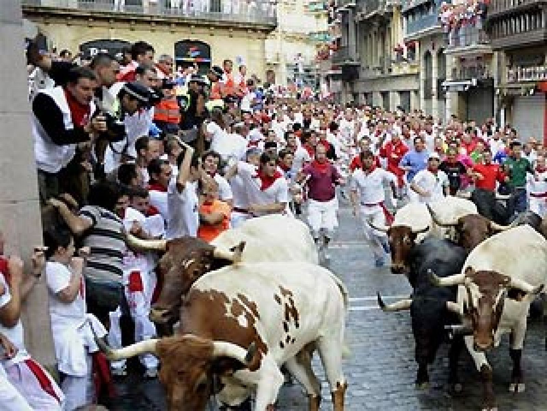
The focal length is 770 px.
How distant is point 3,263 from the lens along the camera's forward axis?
521 cm

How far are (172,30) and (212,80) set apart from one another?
73.1 ft

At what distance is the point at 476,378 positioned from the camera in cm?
805

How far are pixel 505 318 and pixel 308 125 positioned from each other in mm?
16347

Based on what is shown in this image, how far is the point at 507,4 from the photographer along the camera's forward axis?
30688 mm

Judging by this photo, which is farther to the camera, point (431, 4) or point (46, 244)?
point (431, 4)

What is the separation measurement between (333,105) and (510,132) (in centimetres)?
2869

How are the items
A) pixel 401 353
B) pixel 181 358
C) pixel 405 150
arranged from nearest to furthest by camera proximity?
pixel 181 358, pixel 401 353, pixel 405 150

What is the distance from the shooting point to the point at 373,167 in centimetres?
1337

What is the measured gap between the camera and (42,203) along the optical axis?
6711 mm

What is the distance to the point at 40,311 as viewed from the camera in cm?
579

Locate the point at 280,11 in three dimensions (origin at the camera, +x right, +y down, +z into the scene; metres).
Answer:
(0.63, -17.29, 69.06)

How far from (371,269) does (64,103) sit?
7.63 metres

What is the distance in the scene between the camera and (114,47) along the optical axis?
115 feet

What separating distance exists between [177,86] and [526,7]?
63.2 feet

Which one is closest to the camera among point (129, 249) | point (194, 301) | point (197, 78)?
point (194, 301)

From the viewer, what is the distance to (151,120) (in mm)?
9734

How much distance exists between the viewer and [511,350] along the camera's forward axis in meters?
7.75

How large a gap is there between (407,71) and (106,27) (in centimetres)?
1822

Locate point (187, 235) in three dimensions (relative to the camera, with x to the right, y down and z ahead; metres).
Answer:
(-0.92, 0.32, 8.28)

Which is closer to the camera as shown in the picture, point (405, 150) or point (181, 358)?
point (181, 358)

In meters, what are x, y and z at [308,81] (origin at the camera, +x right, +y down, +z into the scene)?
(3.31, -11.70, 72.88)

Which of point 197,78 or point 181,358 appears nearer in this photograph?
point 181,358
